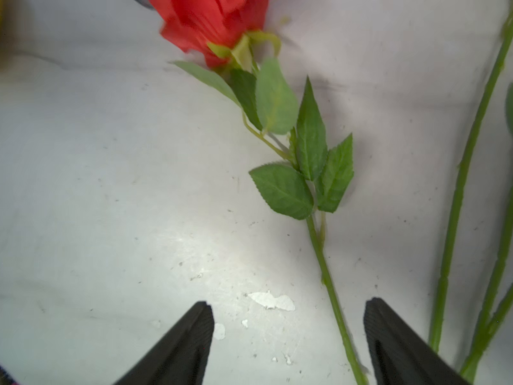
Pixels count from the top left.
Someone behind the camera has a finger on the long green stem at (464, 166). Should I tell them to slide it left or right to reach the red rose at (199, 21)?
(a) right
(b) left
b
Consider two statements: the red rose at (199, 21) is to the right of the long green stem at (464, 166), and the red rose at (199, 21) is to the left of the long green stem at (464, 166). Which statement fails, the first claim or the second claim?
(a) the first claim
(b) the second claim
a
